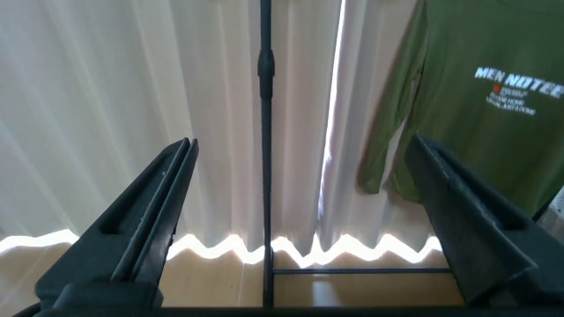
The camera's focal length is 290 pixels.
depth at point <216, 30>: 690 millimeters
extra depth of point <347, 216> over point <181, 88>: 335 millimeters
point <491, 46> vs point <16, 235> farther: point <16, 235>
